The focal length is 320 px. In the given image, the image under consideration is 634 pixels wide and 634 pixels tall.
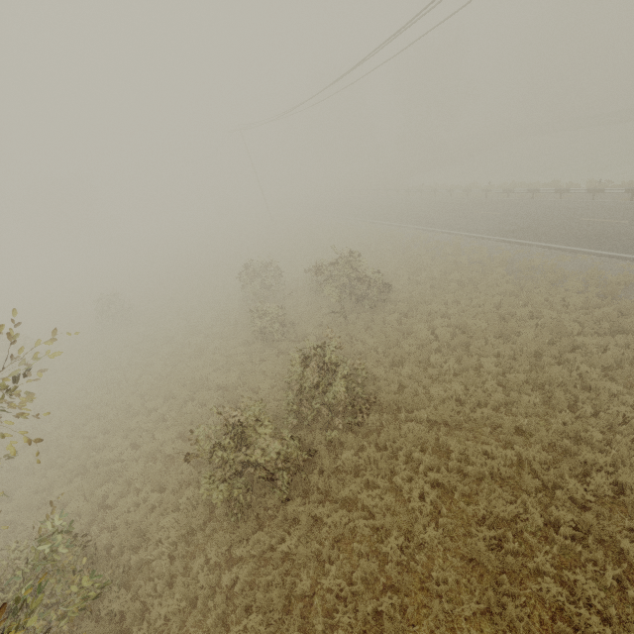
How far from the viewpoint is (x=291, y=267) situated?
1016 inches

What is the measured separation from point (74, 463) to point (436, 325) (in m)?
15.6

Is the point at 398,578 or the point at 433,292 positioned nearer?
the point at 398,578

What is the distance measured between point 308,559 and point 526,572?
464 centimetres

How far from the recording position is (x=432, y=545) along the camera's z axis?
7.26m

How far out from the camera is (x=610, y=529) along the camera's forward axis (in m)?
6.38

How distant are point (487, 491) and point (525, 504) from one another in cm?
80

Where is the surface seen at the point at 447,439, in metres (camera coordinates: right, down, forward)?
(3.84, 3.60, 9.34)

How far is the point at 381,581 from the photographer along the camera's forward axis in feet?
22.7

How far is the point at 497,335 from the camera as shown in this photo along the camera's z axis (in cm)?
1238

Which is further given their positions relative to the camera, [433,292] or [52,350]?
[52,350]

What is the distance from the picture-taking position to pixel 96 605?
7930 millimetres

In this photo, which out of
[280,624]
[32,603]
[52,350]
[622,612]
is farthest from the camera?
[52,350]

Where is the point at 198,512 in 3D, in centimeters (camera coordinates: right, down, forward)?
(-344, 569, 922)

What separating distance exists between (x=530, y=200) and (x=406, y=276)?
13775mm

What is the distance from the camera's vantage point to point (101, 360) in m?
20.3

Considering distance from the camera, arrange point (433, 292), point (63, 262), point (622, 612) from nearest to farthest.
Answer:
point (622, 612) → point (433, 292) → point (63, 262)

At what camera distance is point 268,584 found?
755 centimetres

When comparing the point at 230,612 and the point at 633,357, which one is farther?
the point at 633,357
